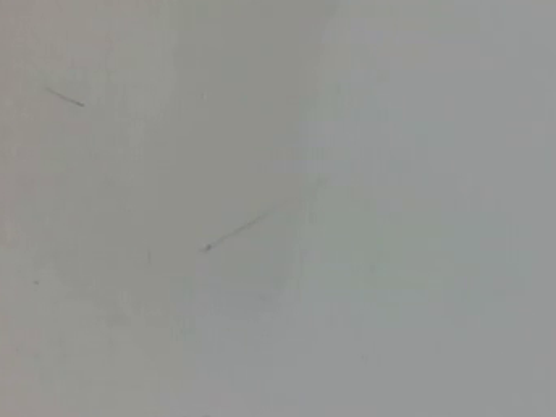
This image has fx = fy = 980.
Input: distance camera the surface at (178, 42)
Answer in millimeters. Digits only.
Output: 573
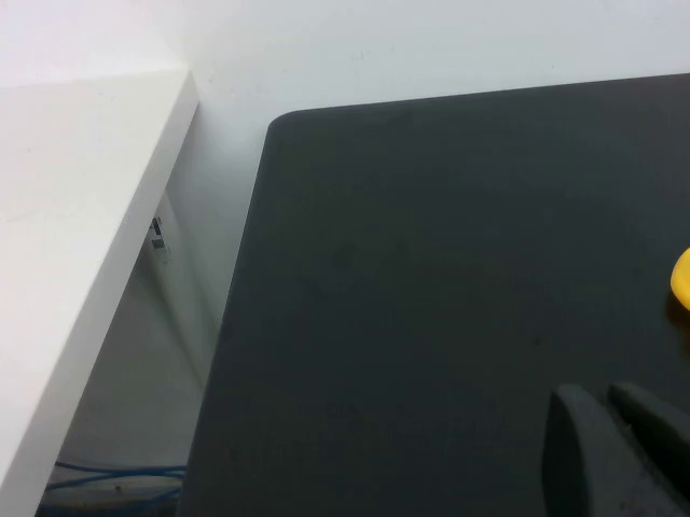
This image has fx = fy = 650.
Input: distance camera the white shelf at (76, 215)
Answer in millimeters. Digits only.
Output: 411
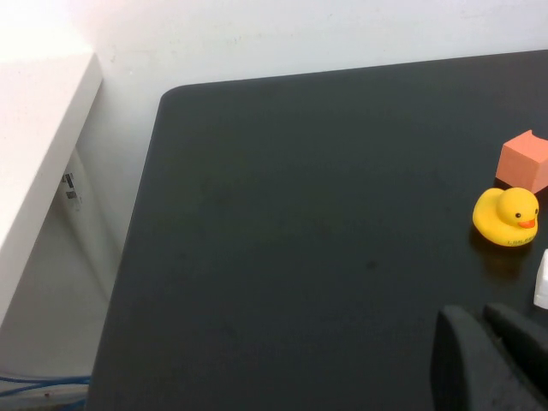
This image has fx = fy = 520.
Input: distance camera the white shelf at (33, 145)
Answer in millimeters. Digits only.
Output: 511
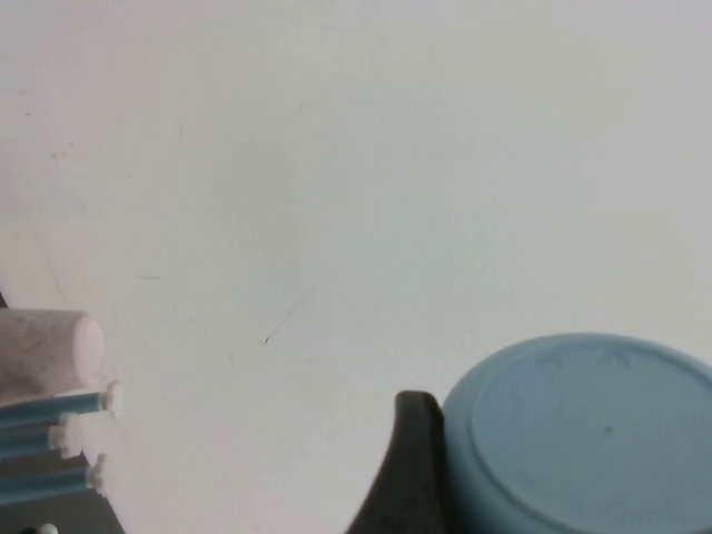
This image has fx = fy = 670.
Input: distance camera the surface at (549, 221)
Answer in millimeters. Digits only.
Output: 578
